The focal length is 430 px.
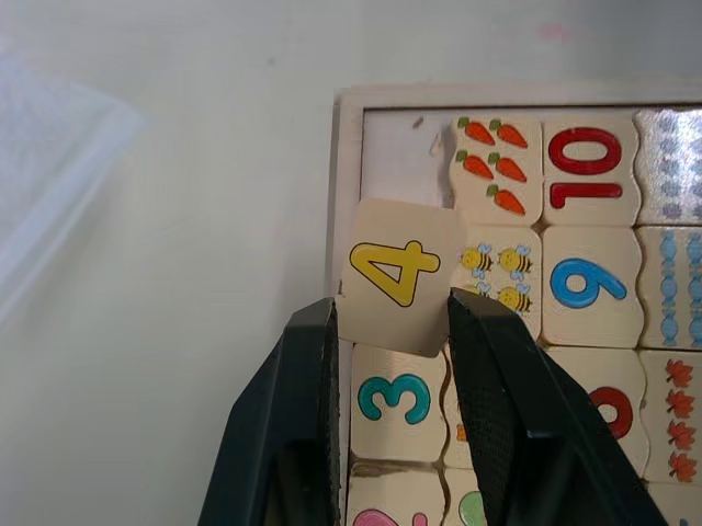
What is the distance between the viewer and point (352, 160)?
14.7 cm

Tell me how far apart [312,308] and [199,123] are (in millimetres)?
101

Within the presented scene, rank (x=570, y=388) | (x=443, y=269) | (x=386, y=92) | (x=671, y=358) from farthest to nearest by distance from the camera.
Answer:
(x=386, y=92) → (x=671, y=358) → (x=443, y=269) → (x=570, y=388)

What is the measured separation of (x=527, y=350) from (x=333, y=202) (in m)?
0.090

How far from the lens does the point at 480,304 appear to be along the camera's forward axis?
0.289 ft

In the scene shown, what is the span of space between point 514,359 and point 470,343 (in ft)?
0.049

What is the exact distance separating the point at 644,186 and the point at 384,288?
0.297 feet

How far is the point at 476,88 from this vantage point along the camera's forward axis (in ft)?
0.474

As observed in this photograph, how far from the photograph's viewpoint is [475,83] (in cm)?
14.5

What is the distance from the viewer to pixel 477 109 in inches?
5.63

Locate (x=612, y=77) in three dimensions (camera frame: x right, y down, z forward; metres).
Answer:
(0.085, -0.061, 0.139)

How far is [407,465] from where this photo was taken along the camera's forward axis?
12.7cm

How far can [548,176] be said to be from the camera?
0.435ft

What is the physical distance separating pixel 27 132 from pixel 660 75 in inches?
8.99

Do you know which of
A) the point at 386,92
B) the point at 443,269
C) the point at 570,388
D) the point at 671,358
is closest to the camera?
the point at 570,388

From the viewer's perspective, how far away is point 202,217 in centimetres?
15.4

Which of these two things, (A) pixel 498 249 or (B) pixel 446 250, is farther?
(A) pixel 498 249

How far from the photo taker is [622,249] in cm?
12.7

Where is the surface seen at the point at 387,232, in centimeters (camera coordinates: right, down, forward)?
(0.9, -0.7, 10.2)

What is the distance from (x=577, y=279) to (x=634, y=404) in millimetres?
38

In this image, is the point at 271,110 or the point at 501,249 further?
the point at 271,110

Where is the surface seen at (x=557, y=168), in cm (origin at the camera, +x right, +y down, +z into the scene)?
(6.4, -3.0, 13.3)
